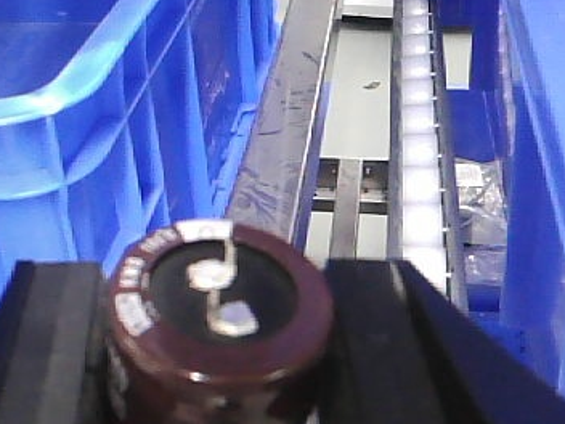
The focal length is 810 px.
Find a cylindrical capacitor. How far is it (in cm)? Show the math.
Location: (220, 312)
Edge pixels: (111, 365), (315, 370)
Size in the image = √((315 - 111)² + (370 - 365)²) = 204 px
Actual size ≈ 2.3 cm
Distance from the camera = focal length · actual size / size in the image = 810 · 2.3 / 204 = 9.1 cm
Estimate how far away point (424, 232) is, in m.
0.435
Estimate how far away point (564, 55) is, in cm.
21.3
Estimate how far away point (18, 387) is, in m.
0.084
